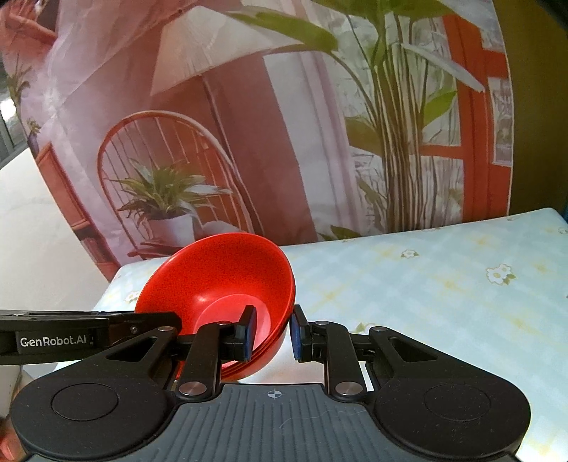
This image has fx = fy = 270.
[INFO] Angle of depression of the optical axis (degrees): 29 deg
